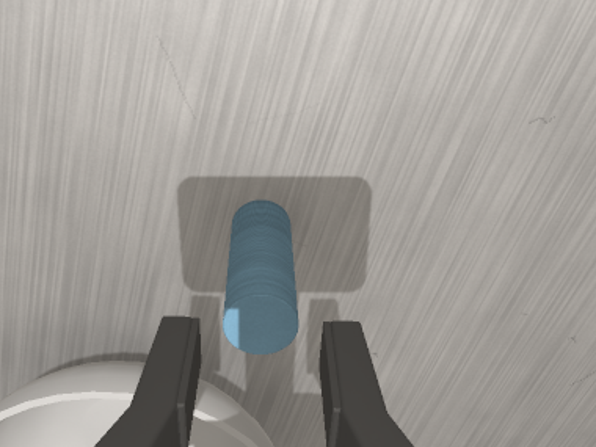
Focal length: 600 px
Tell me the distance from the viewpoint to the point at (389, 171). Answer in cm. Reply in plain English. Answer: Relative to the camera, the point at (389, 171) sits at a depth of 20.3 cm.
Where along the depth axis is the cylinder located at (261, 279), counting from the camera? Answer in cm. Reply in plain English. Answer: The z-distance from the camera to the cylinder located at (261, 279) is 16.3 cm.
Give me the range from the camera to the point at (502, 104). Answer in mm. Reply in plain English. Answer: From the lens, the point at (502, 104) is about 194 mm away.
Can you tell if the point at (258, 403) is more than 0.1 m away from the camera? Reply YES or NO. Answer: YES.
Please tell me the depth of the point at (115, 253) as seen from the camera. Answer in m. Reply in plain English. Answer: The point at (115, 253) appears at a camera distance of 0.213 m.
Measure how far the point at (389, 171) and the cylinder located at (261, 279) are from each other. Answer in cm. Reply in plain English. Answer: The vector from the point at (389, 171) to the cylinder located at (261, 279) has a length of 6.6 cm.
